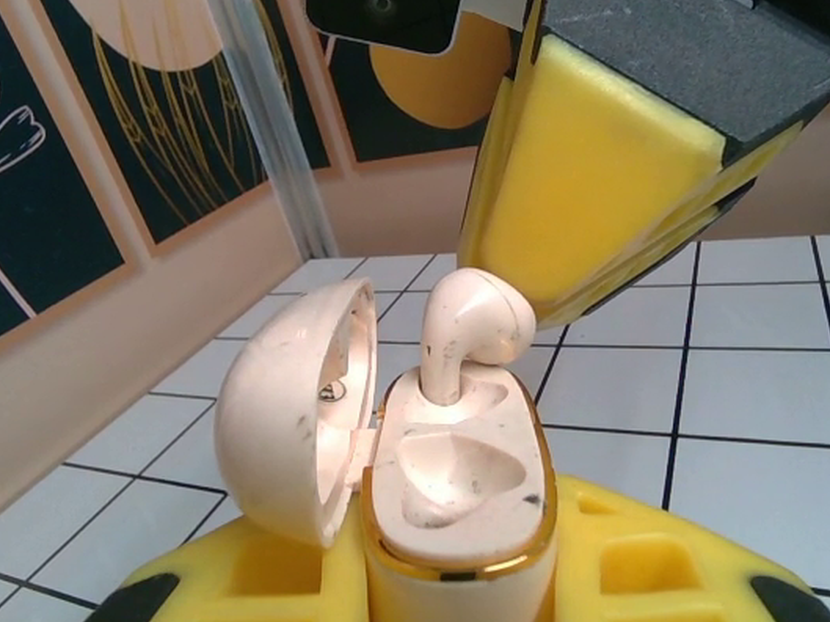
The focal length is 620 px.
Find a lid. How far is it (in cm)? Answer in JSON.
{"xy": [295, 401], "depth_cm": 6.1}
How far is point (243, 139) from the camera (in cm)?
81.0
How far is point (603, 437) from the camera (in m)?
0.412
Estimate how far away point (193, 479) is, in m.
0.477
